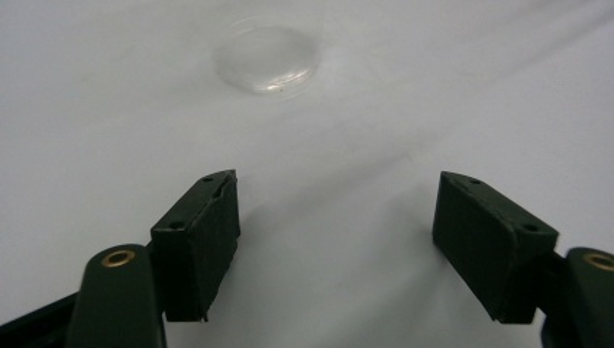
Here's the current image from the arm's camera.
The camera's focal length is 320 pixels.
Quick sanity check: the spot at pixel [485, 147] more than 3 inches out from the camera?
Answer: yes
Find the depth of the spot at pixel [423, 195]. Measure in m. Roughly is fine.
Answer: 0.12
